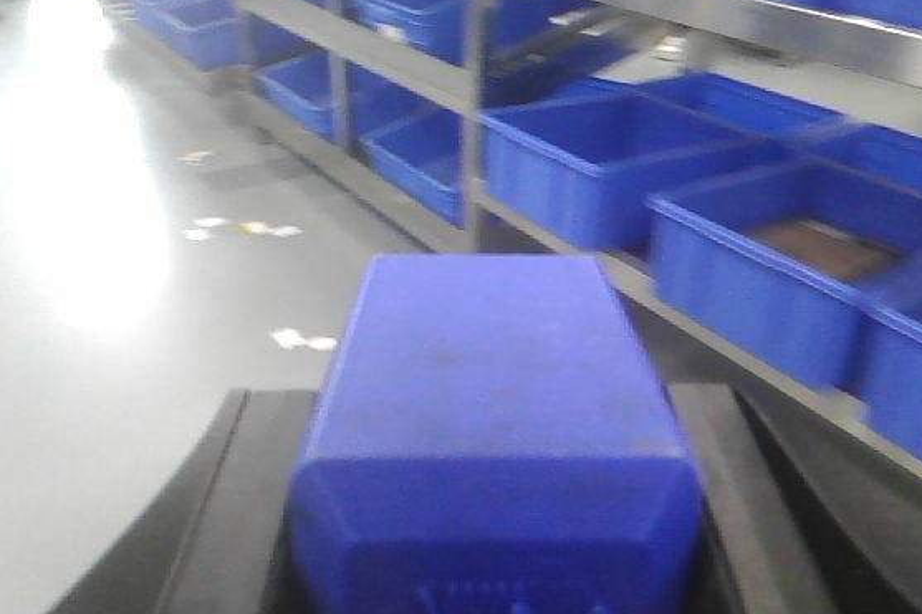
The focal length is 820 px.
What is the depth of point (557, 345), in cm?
10.7
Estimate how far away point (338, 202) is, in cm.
284.0
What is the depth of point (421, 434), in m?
0.090
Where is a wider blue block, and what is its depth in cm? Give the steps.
Pixel: (495, 474)
Opposite edges: (303, 450), (689, 450)
Size in the image = 689 - 303 = 386 px
Physical size ≈ 4.1 cm
Depth = focal length × physical size / size in the image = 820 × 4.1 / 386 = 8.7 cm
